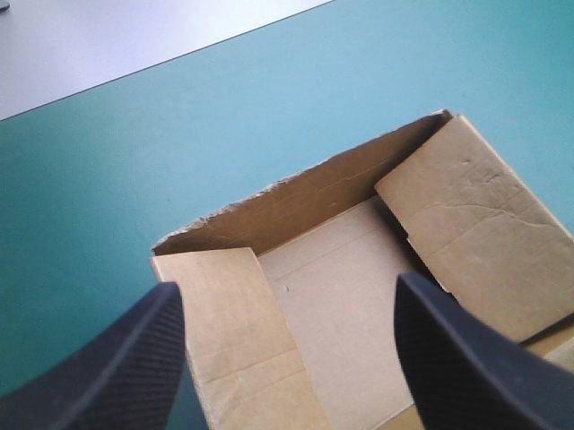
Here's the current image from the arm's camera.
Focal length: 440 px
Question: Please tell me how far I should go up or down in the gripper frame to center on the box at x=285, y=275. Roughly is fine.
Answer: down by 6 in

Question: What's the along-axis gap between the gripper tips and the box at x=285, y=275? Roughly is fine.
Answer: 10 in

